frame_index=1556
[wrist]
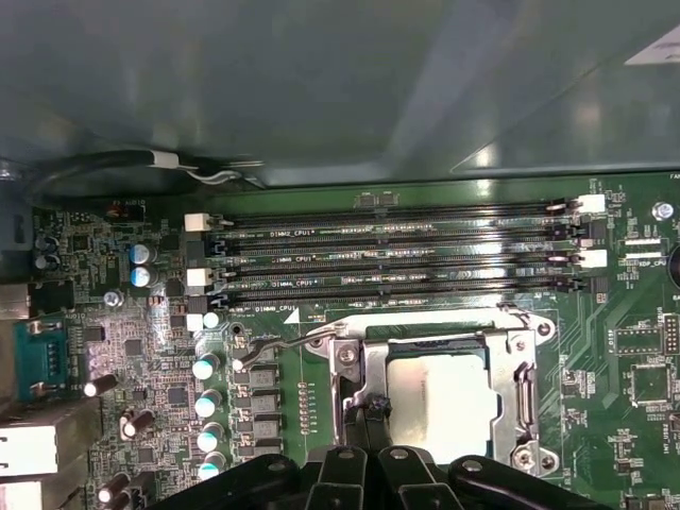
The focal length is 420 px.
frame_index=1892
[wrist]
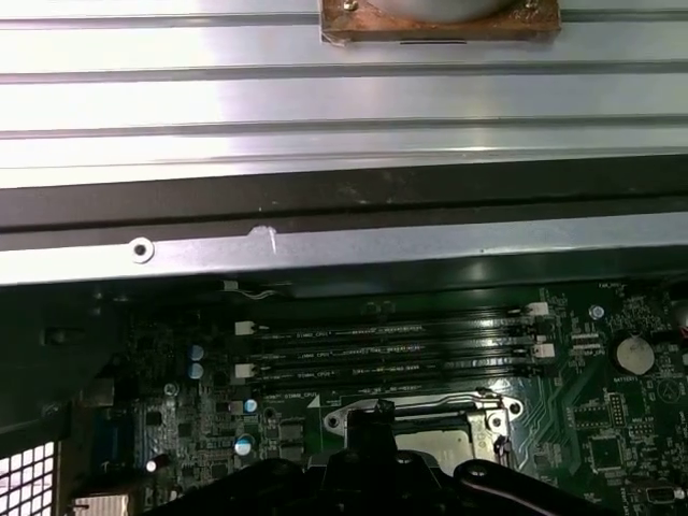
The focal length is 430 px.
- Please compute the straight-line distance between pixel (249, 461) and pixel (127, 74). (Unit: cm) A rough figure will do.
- Somewhere around 25 centimetres.
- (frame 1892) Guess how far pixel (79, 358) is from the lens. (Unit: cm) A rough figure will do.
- Its depth is about 15 centimetres.
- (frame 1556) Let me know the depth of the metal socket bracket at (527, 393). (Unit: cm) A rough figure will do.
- The camera is 17 centimetres from the metal socket bracket at (527, 393).
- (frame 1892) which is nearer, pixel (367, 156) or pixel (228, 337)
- Pixel (228, 337) is the nearer one.
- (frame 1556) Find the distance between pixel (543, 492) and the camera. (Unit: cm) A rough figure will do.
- I'd say 9 centimetres.
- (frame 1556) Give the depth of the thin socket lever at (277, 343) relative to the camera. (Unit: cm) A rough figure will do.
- 17 centimetres from the camera.
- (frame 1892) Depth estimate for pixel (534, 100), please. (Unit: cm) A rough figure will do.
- Roughly 28 centimetres.
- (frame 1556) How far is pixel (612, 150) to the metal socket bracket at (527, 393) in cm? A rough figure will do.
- ~10 centimetres
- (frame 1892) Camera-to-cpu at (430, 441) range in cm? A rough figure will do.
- 21 centimetres, roughly.
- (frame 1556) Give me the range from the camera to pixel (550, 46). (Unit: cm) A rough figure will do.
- Depth: 7 centimetres.
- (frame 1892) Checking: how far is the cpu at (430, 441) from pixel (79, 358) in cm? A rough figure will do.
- Somewhere around 16 centimetres.
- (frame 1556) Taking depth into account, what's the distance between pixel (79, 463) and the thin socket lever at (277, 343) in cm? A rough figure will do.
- Approximately 9 centimetres.
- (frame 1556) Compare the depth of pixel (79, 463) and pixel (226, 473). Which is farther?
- Pixel (79, 463).
